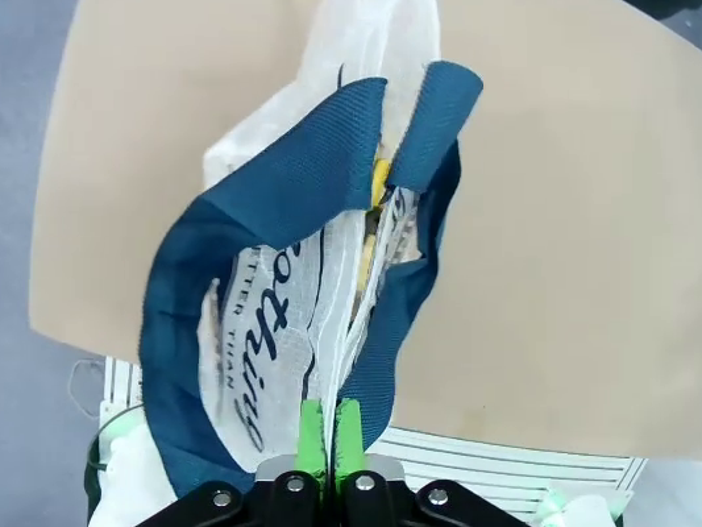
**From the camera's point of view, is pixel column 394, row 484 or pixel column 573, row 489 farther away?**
Pixel column 573, row 489

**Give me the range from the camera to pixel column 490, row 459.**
77.4 centimetres

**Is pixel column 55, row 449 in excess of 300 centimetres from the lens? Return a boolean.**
False

